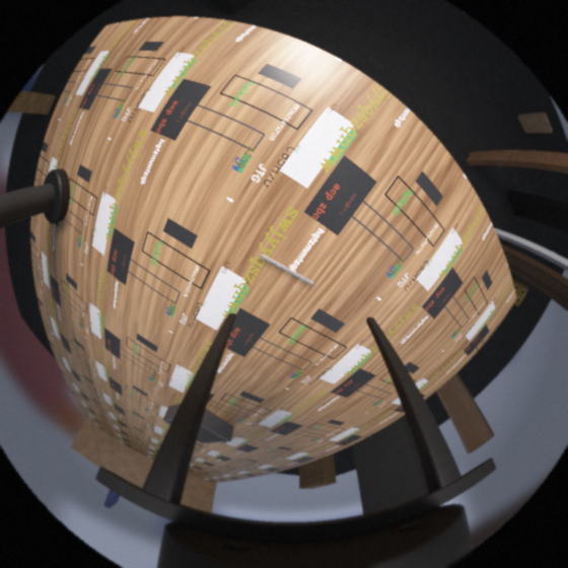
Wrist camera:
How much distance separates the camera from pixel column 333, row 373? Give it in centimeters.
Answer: 27.7 centimeters.
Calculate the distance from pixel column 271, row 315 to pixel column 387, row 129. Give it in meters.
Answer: 0.245 meters.
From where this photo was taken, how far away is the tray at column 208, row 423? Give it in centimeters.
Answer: 31.5 centimeters.
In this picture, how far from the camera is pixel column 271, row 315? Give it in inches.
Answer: 9.2 inches.
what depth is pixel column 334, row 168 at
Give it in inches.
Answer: 6.5 inches.
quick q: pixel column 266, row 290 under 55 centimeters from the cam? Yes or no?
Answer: Yes.
